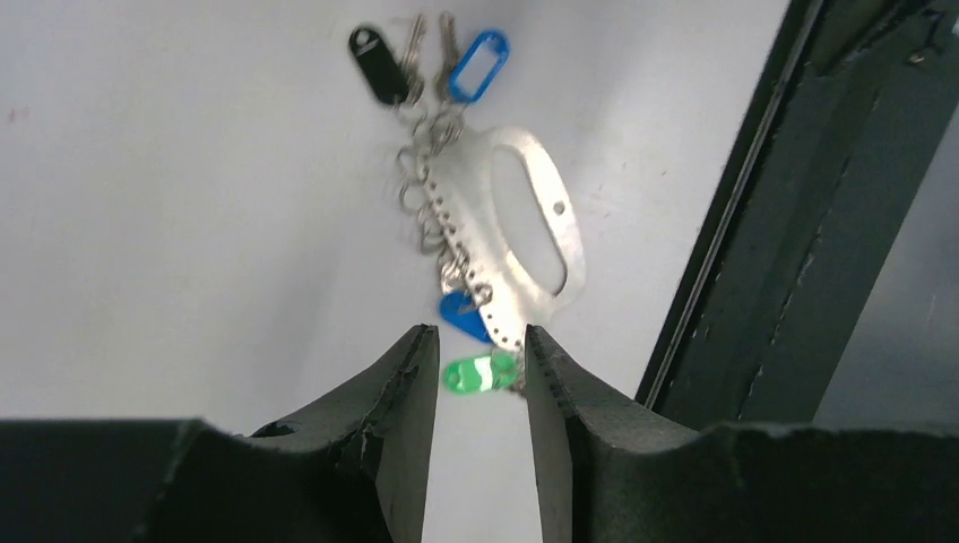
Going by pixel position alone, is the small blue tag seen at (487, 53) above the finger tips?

Yes.

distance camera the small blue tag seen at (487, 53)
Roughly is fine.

~30 centimetres.

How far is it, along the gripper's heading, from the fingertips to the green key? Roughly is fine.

~8 centimetres.

